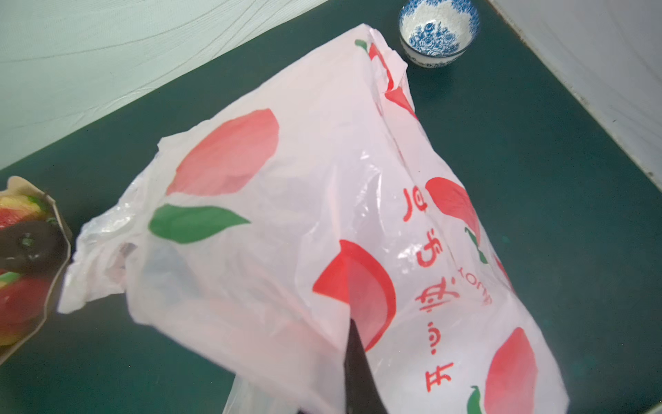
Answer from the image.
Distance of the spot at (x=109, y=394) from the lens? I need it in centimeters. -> The spot at (x=109, y=394) sits about 33.5 centimeters away.
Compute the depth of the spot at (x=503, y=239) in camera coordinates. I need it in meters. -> The depth is 0.314 meters.
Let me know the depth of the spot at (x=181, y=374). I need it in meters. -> Roughly 0.329 meters from the viewpoint.
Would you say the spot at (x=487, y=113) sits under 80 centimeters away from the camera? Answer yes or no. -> Yes
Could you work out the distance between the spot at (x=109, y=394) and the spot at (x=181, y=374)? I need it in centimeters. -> That's roughly 11.4 centimeters.
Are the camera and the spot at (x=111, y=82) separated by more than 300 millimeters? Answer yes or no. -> Yes
